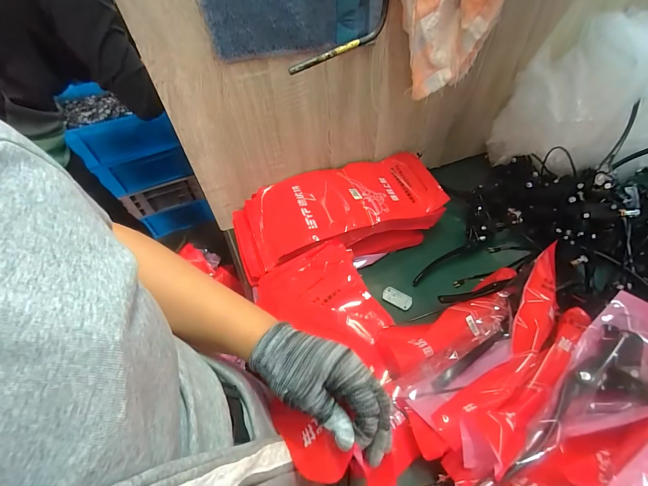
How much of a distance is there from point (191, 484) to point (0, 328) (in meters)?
0.107

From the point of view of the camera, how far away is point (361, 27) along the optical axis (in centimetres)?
48.1

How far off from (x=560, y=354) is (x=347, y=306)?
11.70 inches

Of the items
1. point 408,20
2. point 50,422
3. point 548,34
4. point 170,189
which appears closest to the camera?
point 50,422

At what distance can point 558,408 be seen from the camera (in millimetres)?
390

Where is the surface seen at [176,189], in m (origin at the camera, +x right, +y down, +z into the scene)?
(-0.636, -0.230, 1.441)

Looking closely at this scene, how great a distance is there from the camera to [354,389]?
0.283 m

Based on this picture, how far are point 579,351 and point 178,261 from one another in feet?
1.631

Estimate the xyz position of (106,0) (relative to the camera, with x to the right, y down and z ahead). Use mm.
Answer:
(-396, -441, 609)

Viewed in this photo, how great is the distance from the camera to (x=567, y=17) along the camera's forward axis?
0.602 m

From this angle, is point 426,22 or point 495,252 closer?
point 426,22

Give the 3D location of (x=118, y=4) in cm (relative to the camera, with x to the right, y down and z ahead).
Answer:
(-22.4, -26.1, 36.6)

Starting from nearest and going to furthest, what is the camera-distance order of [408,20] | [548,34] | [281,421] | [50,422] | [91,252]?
1. [50,422]
2. [91,252]
3. [281,421]
4. [408,20]
5. [548,34]

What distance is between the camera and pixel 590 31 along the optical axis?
0.607m

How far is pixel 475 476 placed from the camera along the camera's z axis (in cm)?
39.7

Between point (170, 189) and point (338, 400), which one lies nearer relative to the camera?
point (338, 400)

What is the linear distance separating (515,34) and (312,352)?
0.602 meters

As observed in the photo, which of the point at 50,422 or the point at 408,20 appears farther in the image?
the point at 408,20

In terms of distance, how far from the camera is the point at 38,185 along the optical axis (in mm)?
165

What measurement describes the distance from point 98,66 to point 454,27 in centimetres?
65.0

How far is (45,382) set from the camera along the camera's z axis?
0.122 m

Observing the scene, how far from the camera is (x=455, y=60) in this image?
19.45 inches

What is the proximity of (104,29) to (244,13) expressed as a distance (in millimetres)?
392
